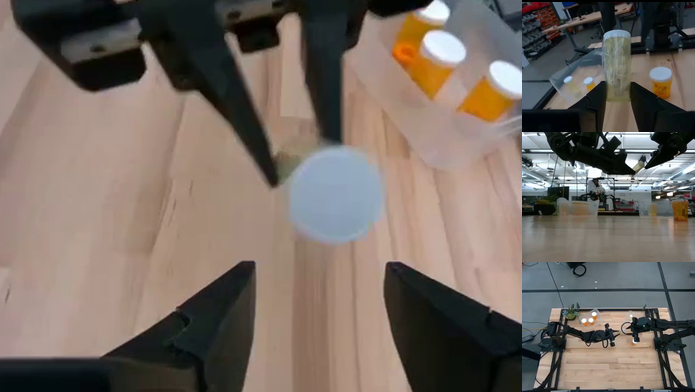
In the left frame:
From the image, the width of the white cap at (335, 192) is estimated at 2.6 cm.
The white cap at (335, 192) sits 10.7 cm from the camera.
